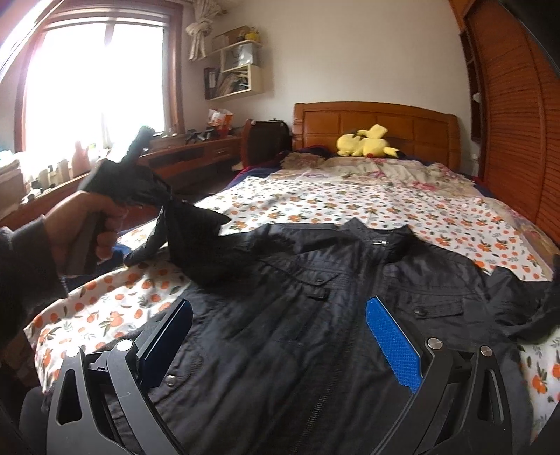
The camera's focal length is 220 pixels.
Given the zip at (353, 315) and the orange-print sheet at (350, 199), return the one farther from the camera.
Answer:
The orange-print sheet.
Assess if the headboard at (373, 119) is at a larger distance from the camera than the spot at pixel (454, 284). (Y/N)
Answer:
Y.
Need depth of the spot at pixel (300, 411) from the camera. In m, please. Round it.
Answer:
~0.15 meters.
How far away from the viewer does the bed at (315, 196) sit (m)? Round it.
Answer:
~0.80 meters.
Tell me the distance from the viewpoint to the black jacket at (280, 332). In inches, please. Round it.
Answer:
~10 inches.
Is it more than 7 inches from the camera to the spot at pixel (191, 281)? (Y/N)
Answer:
Y.
